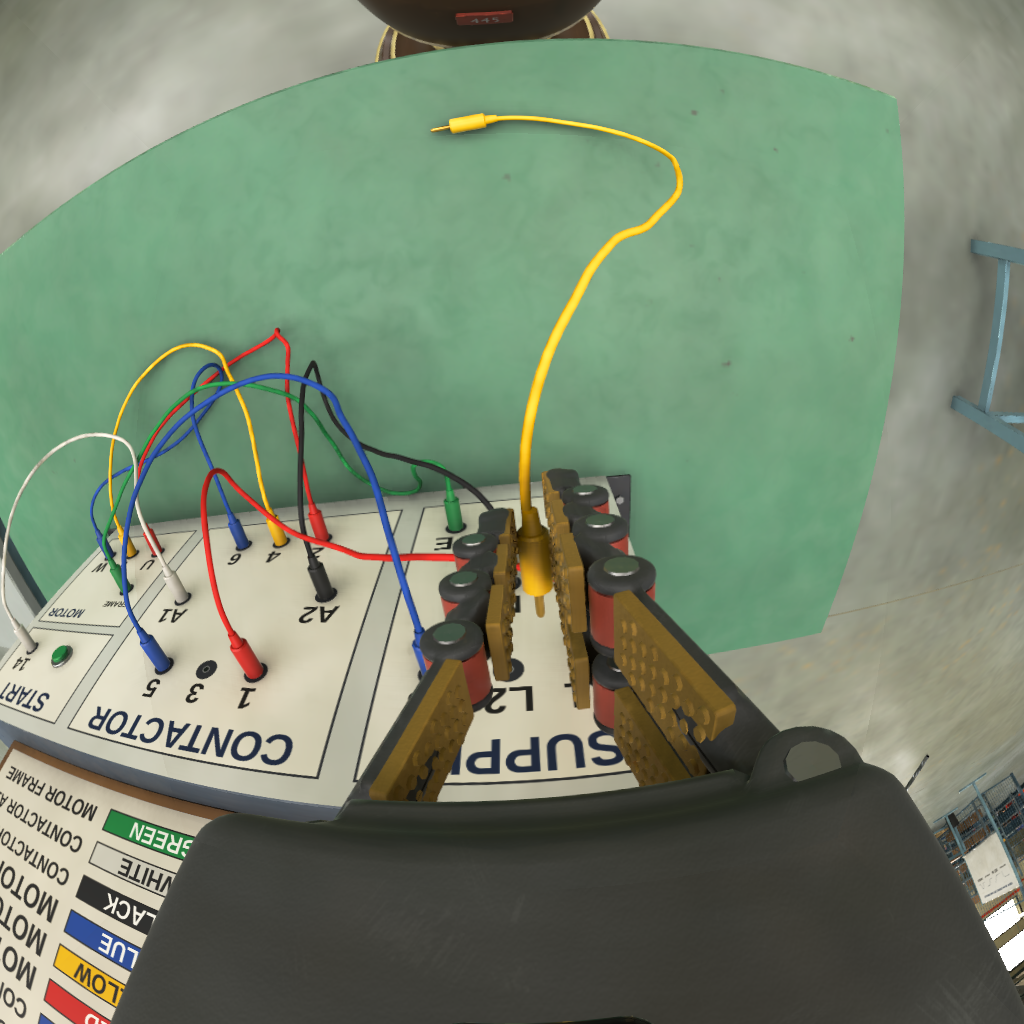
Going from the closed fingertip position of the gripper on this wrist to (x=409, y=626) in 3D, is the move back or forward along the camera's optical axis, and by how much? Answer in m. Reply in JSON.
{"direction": "forward", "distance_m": 0.141}

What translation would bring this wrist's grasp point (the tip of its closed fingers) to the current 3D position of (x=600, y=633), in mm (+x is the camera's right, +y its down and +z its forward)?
(12, 14, -67)

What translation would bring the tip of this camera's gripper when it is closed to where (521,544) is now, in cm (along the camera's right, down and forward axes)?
(-0.4, 0.0, 1.2)

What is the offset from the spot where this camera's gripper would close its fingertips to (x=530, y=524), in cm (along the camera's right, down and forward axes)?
(-0.1, -0.8, 0.9)

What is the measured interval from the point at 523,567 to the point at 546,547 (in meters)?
0.013

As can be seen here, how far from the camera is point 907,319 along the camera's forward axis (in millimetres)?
1116

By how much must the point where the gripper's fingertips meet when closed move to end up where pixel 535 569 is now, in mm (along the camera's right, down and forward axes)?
(2, 9, 16)

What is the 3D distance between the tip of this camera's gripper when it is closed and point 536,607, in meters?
0.043

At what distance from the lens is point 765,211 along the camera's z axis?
1.069 ft

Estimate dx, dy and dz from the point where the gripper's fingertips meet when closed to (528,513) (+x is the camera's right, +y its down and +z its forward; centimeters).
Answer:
(-0.1, -1.2, 0.8)

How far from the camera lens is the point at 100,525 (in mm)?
491

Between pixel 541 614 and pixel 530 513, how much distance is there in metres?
0.050

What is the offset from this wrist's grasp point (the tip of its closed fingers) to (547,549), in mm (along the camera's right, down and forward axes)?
(6, 2, 15)

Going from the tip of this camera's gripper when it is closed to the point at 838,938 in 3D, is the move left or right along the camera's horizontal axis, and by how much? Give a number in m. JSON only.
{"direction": "right", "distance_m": 0.021}

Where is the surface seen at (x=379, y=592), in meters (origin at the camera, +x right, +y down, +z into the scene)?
(-0.098, 0.059, 0.343)

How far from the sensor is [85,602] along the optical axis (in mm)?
355

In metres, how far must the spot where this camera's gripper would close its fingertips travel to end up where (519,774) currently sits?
0.122

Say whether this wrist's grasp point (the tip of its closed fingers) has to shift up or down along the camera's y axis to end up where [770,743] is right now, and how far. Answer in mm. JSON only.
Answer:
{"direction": "down", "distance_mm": 17}

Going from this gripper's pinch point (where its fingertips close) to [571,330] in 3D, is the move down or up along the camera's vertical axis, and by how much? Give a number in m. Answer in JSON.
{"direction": "up", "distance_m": 0.168}
